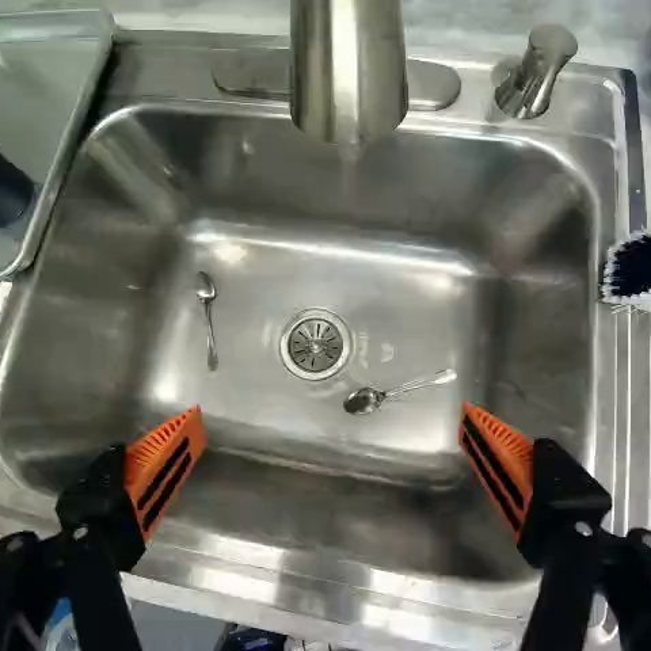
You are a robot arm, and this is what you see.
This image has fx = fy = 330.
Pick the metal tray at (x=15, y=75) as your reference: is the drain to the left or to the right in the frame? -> Right
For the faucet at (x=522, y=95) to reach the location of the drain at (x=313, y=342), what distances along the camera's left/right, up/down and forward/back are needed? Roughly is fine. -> Left: 210 millimeters; down: 241 millimeters; forward: 209 millimeters
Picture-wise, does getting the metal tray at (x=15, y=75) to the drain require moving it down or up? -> Down
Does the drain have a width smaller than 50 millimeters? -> Nope
